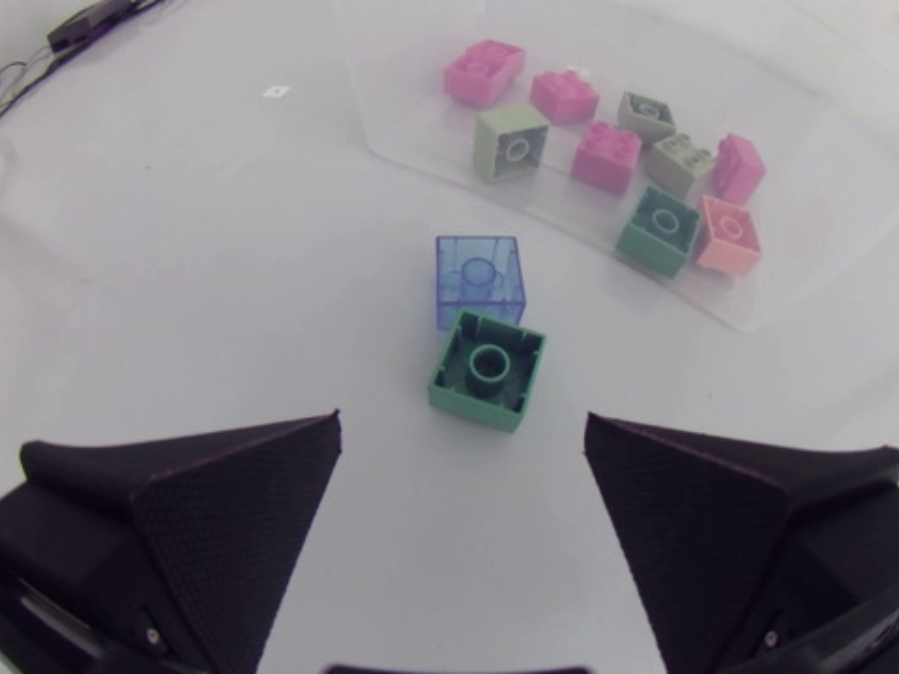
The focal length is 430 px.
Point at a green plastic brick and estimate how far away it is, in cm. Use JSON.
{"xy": [489, 375], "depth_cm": 14.6}
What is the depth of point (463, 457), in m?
0.14
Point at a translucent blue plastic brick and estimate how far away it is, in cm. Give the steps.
Position in the image: (484, 281)
Edges: (435, 284), (523, 284)
Apparent span = 523 - 435 = 88 px
Actual span ≈ 3.2 cm
Depth = focal length · actual span / apparent span = 430 · 3.2 / 88 = 15.6 cm
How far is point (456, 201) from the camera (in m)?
0.20
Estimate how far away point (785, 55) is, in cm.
38.2
